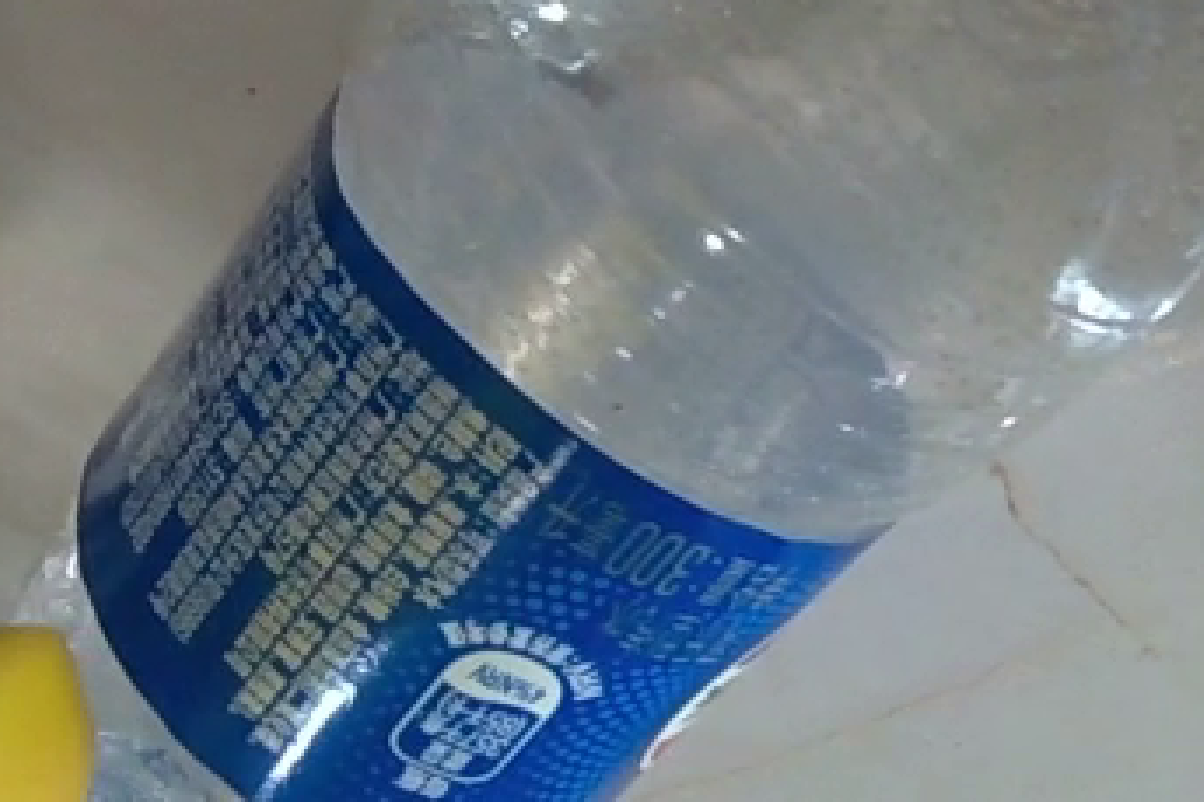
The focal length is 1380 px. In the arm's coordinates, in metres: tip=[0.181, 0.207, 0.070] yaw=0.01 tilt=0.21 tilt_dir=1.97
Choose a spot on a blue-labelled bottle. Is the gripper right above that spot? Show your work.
Blue-labelled bottle: pixel (565, 379)
Spot straight below the gripper: (742, 666)
Offset right in the picture ~ -0.012 m
Offset up in the picture ~ 0.024 m
Picture right, in the arm's axes = (cos(yaw), sin(yaw)) = (cos(0.01), sin(0.01)) = (1.000, 0.010)
Picture up, in the arm's axes = (-sin(yaw), cos(yaw)) = (-0.010, 1.000)
Move = offset right * picture right + offset up * picture up = -0.012 * (1.000, 0.010) + 0.024 * (-0.010, 1.000) = (-0.012, 0.024) m
New position = tip + move = (0.181, 0.207) + (-0.012, 0.024) = (0.169, 0.231) m
Length of the move = sqrt((-0.012)**2 + 0.024**2) = 0.027 m
Lined up (within 0.02 m)? 0.027 >= 0.02, so no
